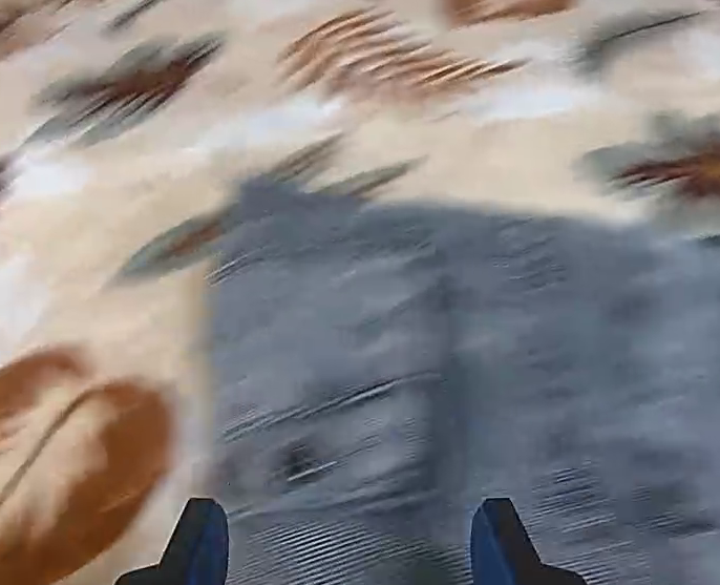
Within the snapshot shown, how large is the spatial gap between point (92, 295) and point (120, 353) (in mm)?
44

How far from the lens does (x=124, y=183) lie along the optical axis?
36.3 cm

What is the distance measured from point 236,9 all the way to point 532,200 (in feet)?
1.071

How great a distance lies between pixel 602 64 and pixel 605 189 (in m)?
0.164

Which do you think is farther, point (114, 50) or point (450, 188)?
point (114, 50)

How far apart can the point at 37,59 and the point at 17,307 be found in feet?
0.972

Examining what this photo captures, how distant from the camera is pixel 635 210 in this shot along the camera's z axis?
1.173 ft

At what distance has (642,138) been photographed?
15.95 inches

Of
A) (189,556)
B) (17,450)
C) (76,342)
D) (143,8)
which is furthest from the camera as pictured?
(143,8)

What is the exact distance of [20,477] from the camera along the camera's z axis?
0.770ft

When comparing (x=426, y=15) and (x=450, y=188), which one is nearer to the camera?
(x=450, y=188)

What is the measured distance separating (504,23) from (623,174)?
207 millimetres

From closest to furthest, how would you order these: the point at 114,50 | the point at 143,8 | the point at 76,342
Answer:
the point at 76,342, the point at 114,50, the point at 143,8

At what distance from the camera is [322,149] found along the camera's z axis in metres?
0.386

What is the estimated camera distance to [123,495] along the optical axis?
233 millimetres

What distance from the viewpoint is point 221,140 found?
39.1cm

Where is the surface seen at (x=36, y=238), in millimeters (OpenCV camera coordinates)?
(-184, -34, 335)

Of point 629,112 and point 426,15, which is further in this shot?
point 426,15

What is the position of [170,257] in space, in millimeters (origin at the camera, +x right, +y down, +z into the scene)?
(-98, -19, 325)

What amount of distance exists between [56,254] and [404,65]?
0.905ft

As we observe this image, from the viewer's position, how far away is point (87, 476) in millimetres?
237

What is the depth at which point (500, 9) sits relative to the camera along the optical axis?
526 millimetres

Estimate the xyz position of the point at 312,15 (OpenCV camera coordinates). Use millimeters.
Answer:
(-39, -235, 509)
